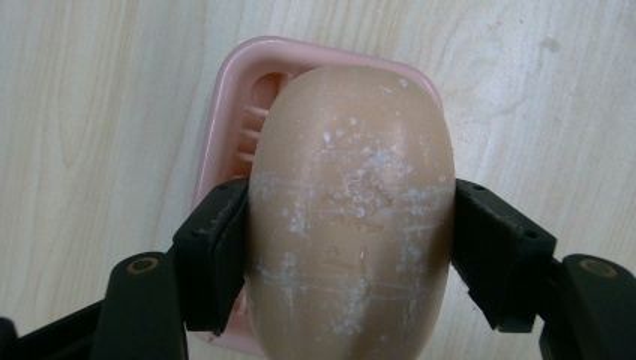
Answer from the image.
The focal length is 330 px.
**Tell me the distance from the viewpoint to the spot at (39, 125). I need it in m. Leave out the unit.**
0.156

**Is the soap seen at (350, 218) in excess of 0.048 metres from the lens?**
Yes.

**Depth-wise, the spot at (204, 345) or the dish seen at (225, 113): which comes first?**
dish seen at (225, 113)

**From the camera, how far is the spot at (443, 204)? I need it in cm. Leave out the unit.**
8.0

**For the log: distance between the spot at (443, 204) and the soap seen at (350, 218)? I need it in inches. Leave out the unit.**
1.0

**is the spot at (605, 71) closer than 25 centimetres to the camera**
Yes.

